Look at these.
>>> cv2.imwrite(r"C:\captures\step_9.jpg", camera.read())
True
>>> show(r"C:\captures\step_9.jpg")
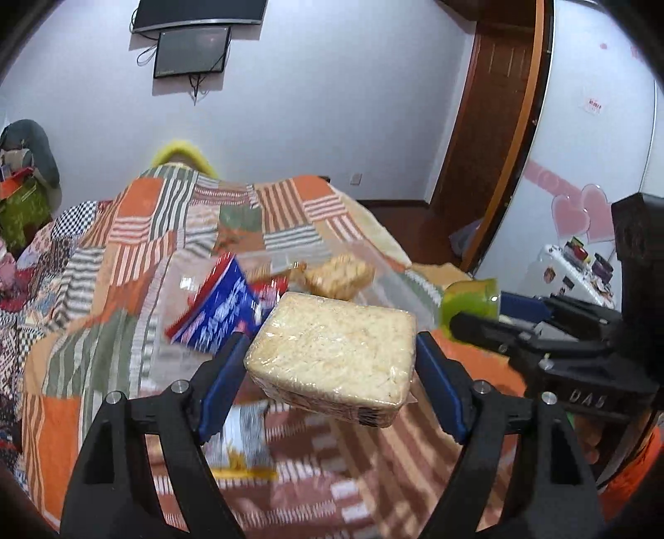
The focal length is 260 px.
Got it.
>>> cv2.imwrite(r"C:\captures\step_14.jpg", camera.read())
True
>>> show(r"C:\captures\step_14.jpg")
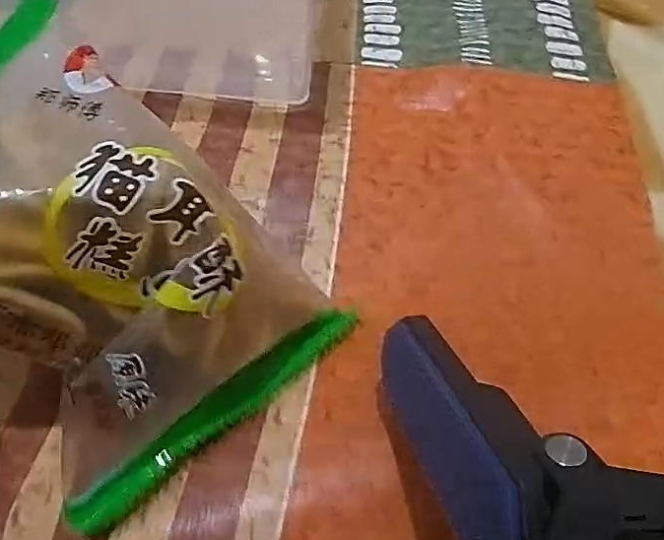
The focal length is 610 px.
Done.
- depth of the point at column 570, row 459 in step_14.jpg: 3.2 inches.
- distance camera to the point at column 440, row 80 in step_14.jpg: 7.8 inches.
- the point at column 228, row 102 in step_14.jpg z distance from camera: 7.6 inches.
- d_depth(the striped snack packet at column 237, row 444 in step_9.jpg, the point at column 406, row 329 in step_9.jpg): 1.7 inches.
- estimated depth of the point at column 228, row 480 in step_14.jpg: 4.8 inches.
